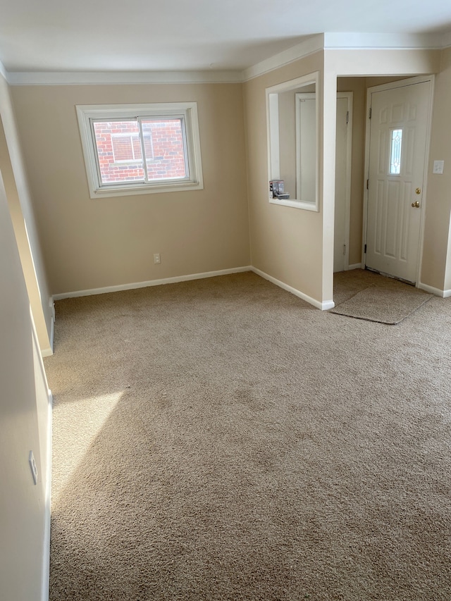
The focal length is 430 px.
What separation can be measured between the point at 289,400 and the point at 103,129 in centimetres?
381

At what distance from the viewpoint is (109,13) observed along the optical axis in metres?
2.72

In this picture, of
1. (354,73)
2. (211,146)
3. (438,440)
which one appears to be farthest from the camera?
(211,146)

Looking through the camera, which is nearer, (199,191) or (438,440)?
(438,440)

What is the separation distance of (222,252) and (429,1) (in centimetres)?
342

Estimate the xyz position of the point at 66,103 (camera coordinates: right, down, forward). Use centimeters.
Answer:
(-170, -211, 459)

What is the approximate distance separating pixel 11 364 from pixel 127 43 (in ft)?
9.67

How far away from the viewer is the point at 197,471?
224cm

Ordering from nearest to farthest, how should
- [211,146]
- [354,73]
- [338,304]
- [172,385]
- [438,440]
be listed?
1. [438,440]
2. [172,385]
3. [354,73]
4. [338,304]
5. [211,146]

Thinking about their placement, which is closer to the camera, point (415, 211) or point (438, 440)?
point (438, 440)

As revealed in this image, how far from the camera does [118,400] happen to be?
2.96m

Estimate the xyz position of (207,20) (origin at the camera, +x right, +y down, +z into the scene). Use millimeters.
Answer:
(-126, -1954, 2994)

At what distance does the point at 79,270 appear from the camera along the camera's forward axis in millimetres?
5098

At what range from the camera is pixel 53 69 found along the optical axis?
428cm

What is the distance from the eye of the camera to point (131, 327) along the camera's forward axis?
4184mm

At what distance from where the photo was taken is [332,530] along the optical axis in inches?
72.5

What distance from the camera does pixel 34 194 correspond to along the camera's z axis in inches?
186

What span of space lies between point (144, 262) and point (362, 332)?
112 inches

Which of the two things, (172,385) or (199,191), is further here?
(199,191)

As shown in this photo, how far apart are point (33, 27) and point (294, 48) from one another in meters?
2.22

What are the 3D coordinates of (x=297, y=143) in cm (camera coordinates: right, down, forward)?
(81, -178, 486)

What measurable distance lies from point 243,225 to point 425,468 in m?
4.03

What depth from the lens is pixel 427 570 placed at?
164 cm
